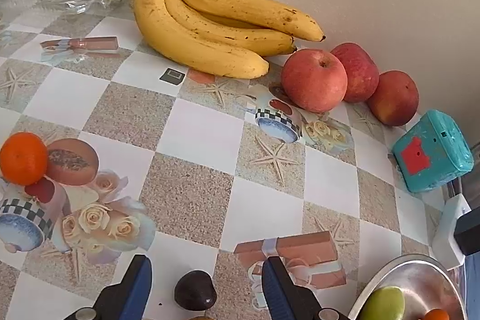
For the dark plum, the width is 2.6 cm.
